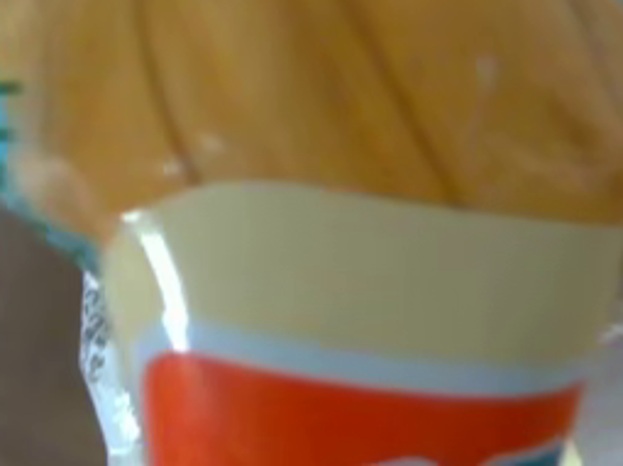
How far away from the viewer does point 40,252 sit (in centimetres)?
13.4

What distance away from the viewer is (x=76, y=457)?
0.144 m

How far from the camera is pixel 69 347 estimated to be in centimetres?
13.8

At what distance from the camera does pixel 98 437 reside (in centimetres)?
14.2

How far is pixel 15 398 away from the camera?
14.2 cm

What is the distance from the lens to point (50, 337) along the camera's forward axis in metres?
0.138

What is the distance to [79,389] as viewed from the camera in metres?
0.140
